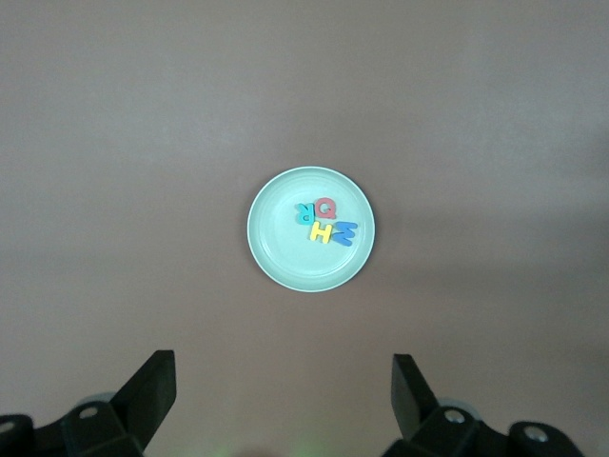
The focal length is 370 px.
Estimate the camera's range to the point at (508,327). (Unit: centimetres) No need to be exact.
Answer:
63 centimetres.
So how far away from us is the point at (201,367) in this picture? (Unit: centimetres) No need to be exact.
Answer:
65 centimetres.
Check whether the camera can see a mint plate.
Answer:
Yes.
